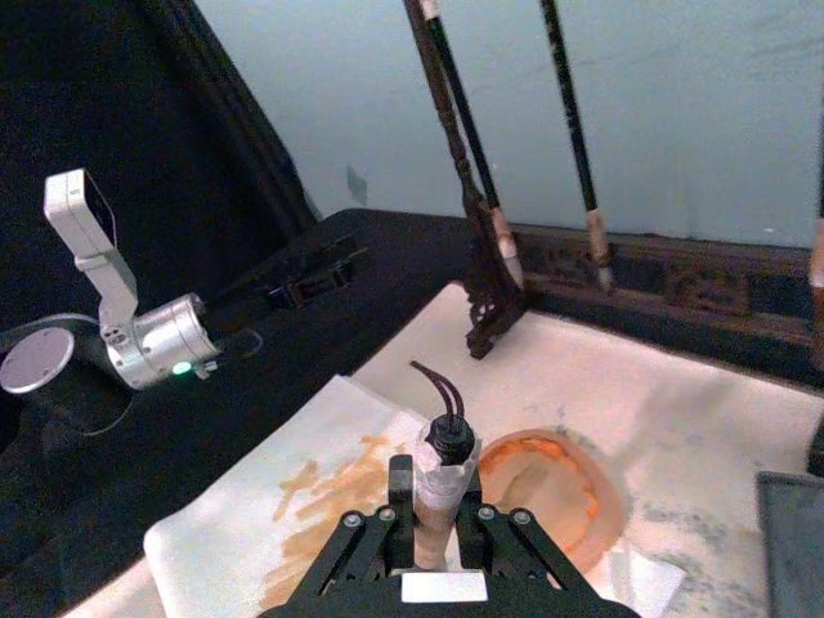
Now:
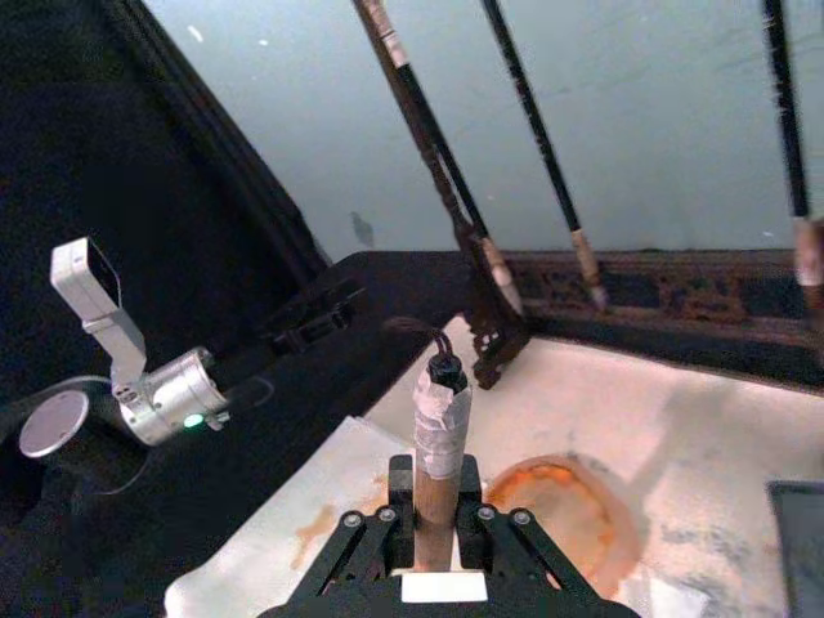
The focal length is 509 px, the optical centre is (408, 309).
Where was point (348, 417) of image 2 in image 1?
[336, 376]
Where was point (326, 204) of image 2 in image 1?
[324, 155]
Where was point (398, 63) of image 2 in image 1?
[428, 15]
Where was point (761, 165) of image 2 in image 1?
[777, 160]
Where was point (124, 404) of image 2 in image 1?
[111, 346]
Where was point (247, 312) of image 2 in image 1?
[234, 260]
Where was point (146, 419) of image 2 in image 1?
[133, 362]
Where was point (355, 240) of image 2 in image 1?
[348, 195]
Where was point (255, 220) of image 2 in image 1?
[248, 166]
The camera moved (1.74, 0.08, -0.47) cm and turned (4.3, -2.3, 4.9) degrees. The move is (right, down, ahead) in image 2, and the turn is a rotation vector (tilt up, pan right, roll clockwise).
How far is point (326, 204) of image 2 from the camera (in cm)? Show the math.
In image 1: (324, 155)
Lens distortion: small
Corrected for the turn = (324, 155) rotated by (-4.3, 2.3, -4.9) degrees = (335, 203)
Disparity in x = 335 - 326 = 9 px, too small to triangulate
Depth ≈ 93.9 cm
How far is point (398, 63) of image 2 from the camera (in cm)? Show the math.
In image 1: (428, 15)
Lens distortion: small
Corrected for the turn = (428, 15) rotated by (-4.3, 2.3, -4.9) degrees = (425, 62)
Disparity in x = 425 - 398 = 27 px
Pixels from centre = 425 - 408 = 17 px
Depth = (focal length × move right - pixels from centre × move ahead) / disparity = (509 × 1.74 - 17 × (-0.47)) / 27 = (885.66 - (-7.99)) / 27 = 893.65 / 27 = 33.1 cm
